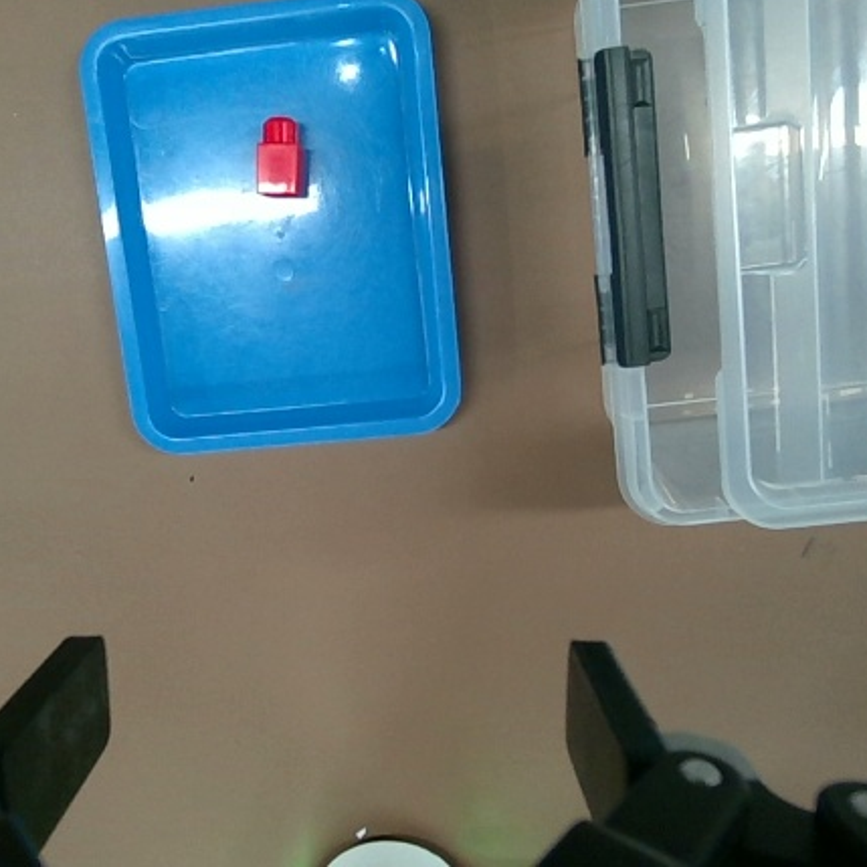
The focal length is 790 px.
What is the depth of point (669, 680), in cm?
67.5
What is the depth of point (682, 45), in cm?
57.9
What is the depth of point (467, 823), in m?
0.709
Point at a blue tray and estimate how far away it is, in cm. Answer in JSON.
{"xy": [287, 320], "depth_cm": 63.6}
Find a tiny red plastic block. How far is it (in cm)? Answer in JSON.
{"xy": [283, 170], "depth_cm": 58.9}
